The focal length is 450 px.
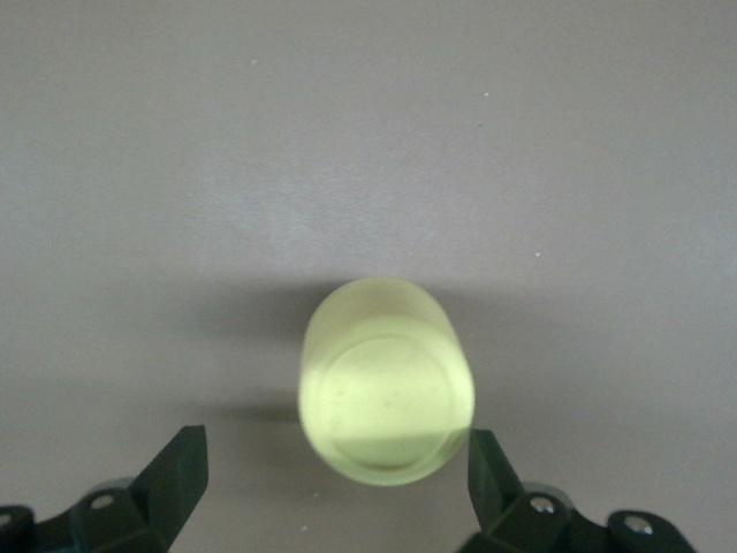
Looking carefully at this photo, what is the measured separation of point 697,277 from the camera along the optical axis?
224 millimetres

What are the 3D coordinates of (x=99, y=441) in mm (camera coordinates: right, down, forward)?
(-137, 82, 222)

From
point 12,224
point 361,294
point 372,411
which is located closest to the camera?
point 372,411

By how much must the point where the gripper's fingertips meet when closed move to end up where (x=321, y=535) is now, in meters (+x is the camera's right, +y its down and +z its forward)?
(-0.014, 0.071, 0.062)

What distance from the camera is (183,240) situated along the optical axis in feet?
0.718

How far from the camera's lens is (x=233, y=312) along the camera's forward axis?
0.724ft

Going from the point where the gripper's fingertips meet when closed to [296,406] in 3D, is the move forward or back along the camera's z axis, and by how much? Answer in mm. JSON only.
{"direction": "forward", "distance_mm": 59}

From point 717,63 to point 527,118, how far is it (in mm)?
99

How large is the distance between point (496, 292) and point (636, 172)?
0.303 feet

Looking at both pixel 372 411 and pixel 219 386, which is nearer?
pixel 372 411

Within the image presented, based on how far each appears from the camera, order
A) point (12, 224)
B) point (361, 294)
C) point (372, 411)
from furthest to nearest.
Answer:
1. point (12, 224)
2. point (361, 294)
3. point (372, 411)

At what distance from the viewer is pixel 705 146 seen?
0.222 meters

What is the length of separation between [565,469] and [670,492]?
0.056m

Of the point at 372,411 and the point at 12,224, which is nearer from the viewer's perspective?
the point at 372,411

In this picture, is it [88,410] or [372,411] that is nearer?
[372,411]

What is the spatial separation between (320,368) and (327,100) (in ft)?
0.455

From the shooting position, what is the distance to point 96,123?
216 millimetres

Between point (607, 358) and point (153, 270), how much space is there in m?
0.232

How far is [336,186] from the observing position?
0.219 metres

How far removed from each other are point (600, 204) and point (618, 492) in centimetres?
14.8

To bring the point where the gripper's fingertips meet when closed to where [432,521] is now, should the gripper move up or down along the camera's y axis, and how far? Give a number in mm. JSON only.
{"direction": "down", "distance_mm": 65}

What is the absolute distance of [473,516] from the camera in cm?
22.7

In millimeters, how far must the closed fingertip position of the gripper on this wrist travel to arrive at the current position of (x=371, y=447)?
26

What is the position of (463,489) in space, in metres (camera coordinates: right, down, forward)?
(0.047, 0.107, 0.226)

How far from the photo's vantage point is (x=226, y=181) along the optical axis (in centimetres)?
21.8

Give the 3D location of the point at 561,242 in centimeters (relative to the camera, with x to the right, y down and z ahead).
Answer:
(9.5, -1.8, 22.2)

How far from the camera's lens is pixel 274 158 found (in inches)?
8.58
